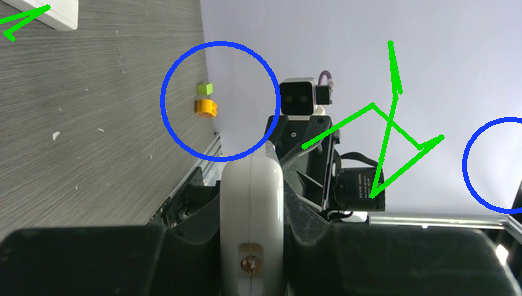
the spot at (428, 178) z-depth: 83.8cm.
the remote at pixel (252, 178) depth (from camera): 6.9cm.
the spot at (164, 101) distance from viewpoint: 49.7cm.
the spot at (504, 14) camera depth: 64.6cm.
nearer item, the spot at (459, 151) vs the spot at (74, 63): The spot at (74, 63).
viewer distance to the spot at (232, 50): 73.0cm.
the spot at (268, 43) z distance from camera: 71.6cm.
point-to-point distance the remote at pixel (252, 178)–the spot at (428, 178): 94.3cm.
